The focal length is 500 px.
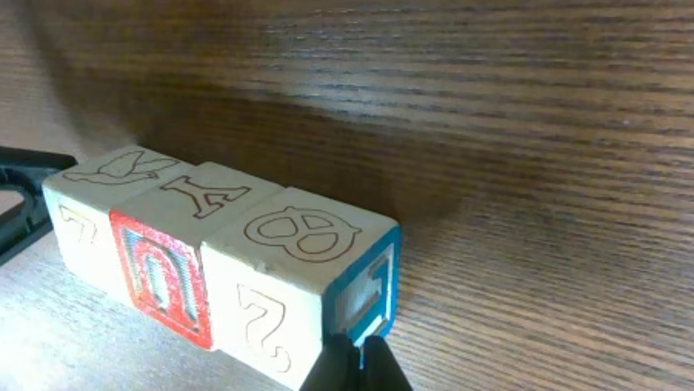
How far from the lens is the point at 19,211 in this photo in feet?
0.46

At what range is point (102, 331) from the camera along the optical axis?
0.23 metres

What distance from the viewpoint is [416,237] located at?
0.11m

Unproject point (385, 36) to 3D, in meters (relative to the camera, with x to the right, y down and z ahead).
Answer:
(0.007, -0.030, 0.094)

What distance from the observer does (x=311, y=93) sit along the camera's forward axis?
0.11 meters

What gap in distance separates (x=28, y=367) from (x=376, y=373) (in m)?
0.34

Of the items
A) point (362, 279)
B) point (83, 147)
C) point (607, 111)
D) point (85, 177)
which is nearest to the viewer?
point (607, 111)

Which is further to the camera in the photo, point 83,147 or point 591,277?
point 83,147

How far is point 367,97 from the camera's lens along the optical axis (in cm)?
10.1

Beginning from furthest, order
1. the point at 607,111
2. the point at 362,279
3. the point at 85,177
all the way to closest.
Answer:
the point at 85,177 > the point at 362,279 > the point at 607,111

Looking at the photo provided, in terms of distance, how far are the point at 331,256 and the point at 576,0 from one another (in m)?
0.06

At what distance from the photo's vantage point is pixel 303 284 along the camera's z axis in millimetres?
90

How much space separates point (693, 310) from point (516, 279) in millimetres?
30

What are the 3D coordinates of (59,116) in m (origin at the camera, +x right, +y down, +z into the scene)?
(-0.101, -0.028, 0.174)

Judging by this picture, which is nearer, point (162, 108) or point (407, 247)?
point (407, 247)

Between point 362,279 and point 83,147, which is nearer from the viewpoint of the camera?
point 362,279

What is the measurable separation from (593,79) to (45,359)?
335 millimetres

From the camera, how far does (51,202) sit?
0.13 meters

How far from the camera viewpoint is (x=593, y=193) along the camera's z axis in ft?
0.28

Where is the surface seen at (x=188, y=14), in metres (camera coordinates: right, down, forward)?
(-0.038, -0.044, 0.120)

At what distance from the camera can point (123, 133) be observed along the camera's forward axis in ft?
0.51

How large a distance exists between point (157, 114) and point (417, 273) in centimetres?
8.6

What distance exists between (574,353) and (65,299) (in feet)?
0.76
